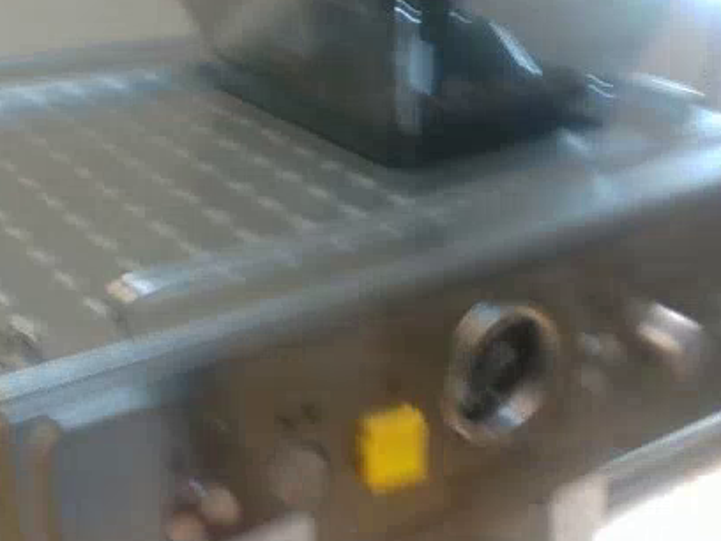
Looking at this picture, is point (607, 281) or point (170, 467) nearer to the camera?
point (170, 467)

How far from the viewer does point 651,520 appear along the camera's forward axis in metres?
0.713

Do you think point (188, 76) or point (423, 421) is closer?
point (423, 421)

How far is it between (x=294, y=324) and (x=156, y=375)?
3.8cm

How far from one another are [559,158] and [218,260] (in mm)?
131

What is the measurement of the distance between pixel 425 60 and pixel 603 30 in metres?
0.080

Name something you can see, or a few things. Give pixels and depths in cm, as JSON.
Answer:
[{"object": "yellow button", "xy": [393, 446], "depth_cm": 29.7}, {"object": "gauge", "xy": [499, 370], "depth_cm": 32.2}, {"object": "espresso machine", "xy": [320, 296], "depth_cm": 26.9}]

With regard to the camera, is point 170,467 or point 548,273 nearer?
point 170,467

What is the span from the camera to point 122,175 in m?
0.340

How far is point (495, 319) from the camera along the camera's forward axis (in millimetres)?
309

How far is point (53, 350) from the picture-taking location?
0.784ft

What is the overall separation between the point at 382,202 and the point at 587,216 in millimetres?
61

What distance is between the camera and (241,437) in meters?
0.265

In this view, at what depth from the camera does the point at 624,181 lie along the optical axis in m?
0.344

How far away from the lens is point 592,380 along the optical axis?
351 mm

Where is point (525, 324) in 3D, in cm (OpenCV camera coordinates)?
(4.9, 1.6, 31.9)

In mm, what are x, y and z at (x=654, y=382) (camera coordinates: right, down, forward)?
(101, 39, 373)

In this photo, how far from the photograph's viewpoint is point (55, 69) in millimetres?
434
